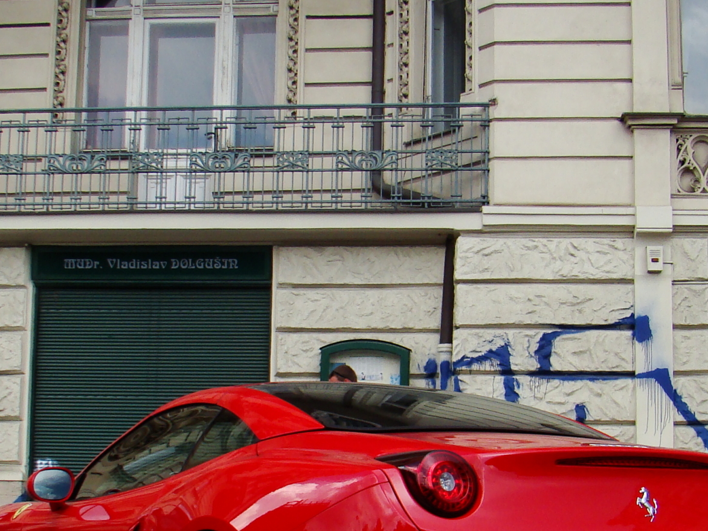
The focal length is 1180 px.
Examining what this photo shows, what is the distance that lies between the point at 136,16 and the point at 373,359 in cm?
478

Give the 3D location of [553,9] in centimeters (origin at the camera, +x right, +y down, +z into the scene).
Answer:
(187, -239, 1141)

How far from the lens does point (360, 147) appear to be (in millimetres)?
12056

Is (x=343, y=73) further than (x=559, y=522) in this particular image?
Yes

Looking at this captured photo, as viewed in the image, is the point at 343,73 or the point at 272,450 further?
the point at 343,73

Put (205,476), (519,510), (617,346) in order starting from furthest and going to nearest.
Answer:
(617,346) → (205,476) → (519,510)

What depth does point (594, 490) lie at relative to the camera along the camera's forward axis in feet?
11.3

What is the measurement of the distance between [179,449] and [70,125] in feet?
27.0

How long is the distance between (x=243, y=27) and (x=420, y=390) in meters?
9.00

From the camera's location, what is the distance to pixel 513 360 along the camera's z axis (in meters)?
10.7

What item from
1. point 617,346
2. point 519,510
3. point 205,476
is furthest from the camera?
point 617,346

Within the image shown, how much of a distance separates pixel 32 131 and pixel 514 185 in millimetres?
5024

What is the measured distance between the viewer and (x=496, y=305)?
10.8m

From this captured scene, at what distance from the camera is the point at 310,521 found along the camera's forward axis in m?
3.36

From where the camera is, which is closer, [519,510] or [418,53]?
[519,510]

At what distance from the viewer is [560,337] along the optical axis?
10712 mm

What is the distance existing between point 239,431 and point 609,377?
704 cm

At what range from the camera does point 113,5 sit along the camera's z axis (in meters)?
13.3

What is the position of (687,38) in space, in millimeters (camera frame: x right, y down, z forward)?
(3249, -2193, 11807)

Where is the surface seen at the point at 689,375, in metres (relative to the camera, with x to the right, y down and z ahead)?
(3.04, 1.00, 10.68)

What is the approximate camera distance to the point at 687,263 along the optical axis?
35.7ft

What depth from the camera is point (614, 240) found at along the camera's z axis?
35.8 ft

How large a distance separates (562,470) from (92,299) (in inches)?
357
